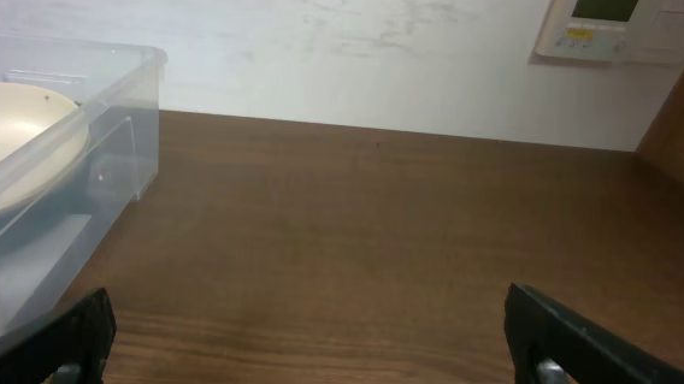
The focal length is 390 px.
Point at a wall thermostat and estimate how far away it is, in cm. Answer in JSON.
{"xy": [601, 15], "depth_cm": 51.5}
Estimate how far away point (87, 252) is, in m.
0.321
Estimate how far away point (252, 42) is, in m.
0.559
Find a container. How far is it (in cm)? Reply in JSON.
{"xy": [34, 244], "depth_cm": 24.2}
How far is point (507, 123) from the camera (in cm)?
60.9
